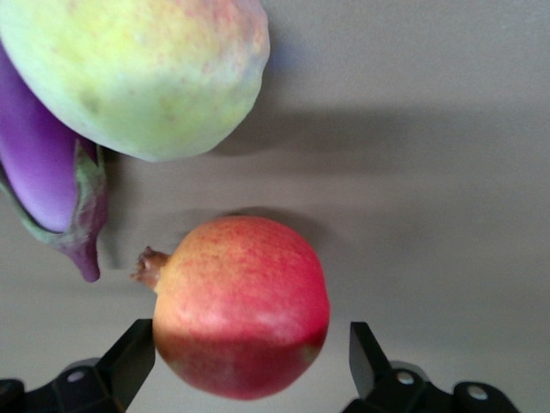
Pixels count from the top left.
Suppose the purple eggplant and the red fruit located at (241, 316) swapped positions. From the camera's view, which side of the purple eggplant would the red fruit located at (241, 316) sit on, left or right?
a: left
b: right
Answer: a
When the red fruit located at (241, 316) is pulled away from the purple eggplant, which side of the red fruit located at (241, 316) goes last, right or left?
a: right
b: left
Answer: b
